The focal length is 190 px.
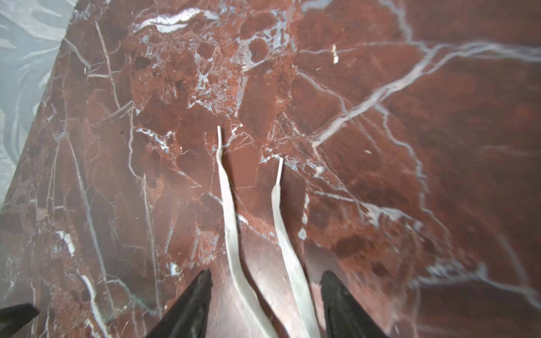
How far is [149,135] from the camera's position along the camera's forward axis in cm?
19.6

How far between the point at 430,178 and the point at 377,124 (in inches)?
1.50

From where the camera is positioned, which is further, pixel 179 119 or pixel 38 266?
pixel 38 266

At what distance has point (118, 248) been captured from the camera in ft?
0.665

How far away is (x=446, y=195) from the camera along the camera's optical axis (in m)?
0.098

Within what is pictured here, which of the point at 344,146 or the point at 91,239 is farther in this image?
the point at 91,239

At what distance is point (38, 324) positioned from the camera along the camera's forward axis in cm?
26.2

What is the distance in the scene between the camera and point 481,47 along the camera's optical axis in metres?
0.096

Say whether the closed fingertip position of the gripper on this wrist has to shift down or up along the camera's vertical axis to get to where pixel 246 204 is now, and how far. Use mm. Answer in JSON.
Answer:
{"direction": "up", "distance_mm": 26}

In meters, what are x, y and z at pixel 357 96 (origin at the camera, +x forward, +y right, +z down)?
(0.118, 0.059, -0.043)

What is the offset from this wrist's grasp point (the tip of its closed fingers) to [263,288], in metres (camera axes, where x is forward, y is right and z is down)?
(0.039, 0.001, 0.027)

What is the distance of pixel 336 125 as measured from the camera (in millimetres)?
122

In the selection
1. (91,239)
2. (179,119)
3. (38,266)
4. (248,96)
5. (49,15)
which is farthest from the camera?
(49,15)

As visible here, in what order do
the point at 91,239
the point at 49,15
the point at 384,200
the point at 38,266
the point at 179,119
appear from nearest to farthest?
the point at 384,200
the point at 179,119
the point at 91,239
the point at 38,266
the point at 49,15

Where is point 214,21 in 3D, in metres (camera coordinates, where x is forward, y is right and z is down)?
(0.171, -0.044, -0.125)

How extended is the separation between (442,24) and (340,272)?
142mm

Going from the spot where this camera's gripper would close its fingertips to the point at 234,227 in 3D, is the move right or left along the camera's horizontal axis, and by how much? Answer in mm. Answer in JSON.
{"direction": "left", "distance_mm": 21}

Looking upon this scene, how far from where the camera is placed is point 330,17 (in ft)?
0.423

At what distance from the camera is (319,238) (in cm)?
12.1

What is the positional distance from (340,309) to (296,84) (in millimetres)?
124

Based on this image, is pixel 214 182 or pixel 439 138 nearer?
pixel 439 138

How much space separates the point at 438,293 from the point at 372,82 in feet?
0.368

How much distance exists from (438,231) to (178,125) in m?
0.201

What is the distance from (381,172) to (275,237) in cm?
7.7

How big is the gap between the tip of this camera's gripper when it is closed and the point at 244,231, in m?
0.051

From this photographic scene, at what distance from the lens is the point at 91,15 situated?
0.265 meters

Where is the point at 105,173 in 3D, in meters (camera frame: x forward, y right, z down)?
(0.223, -0.185, 0.004)
